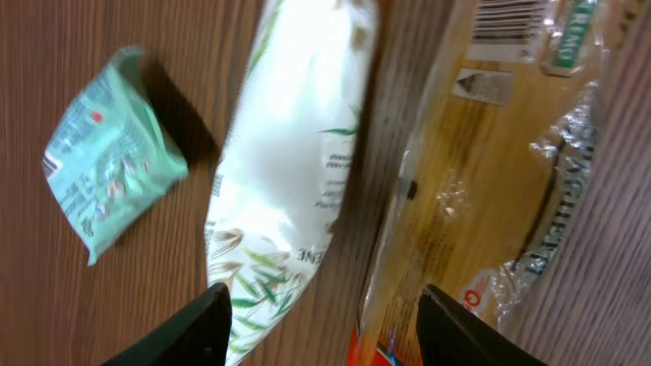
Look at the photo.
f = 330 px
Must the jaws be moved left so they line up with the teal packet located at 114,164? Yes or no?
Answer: yes
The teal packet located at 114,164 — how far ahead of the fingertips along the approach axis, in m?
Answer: 0.112
